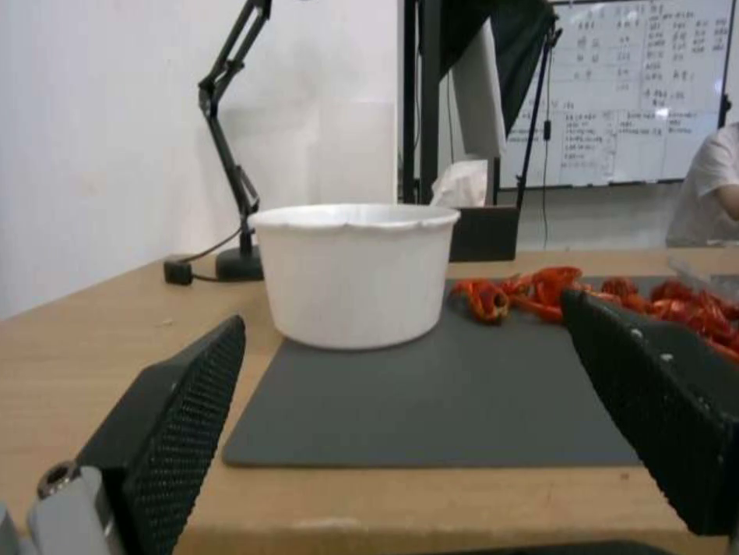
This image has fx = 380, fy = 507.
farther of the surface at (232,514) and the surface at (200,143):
The surface at (200,143)
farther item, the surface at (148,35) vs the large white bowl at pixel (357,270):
The surface at (148,35)
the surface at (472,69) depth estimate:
1.35 metres
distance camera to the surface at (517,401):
0.26 metres
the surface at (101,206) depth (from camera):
0.77 metres
